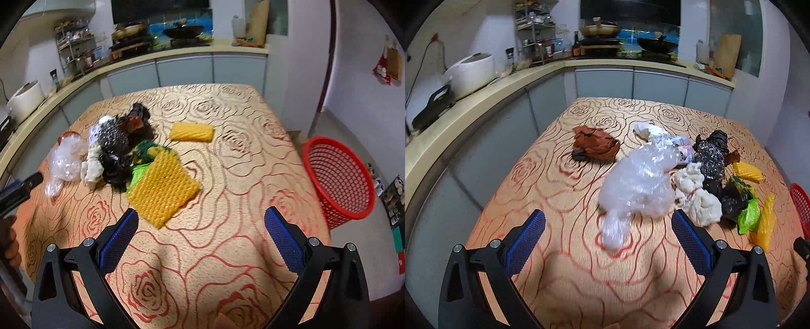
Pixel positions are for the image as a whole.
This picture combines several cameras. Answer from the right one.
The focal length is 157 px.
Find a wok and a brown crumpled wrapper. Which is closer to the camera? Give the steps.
Wok: at (658, 46), depth: about 78.1 cm
Brown crumpled wrapper: at (597, 146), depth: about 23.0 cm
Comparison: 23.0 < 78.1
Answer: brown crumpled wrapper
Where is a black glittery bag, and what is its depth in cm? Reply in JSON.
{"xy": [710, 159], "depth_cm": 18.6}
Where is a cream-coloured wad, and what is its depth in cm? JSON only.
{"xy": [699, 195], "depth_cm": 16.7}
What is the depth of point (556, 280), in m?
0.128
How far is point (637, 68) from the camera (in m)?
0.800
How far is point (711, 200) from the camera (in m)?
0.156
